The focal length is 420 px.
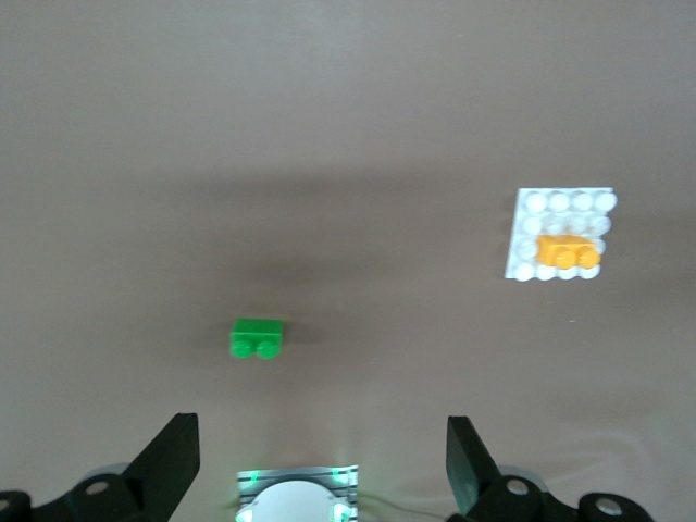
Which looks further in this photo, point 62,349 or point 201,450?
point 201,450

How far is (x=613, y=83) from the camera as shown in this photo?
0.508 meters

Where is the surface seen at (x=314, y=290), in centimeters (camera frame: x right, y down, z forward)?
(-5.0, 3.4, 57.8)

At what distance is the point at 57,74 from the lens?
44.8cm

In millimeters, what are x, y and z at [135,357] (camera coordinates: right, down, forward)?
(-305, 129, 592)

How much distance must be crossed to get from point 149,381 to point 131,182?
0.292m

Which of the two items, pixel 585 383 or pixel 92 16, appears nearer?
pixel 92 16

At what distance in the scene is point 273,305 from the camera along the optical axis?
0.581m

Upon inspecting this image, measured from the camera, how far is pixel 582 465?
77.2cm

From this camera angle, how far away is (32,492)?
669 mm

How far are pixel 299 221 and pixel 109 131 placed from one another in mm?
238

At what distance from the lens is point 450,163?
528 mm

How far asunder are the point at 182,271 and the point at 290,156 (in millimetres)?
208

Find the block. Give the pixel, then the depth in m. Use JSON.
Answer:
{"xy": [568, 251], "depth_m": 0.549}

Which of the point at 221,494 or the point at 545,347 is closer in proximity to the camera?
the point at 545,347

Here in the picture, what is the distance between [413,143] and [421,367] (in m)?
0.335

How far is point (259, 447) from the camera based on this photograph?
68.0 centimetres

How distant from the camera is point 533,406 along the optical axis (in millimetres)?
702
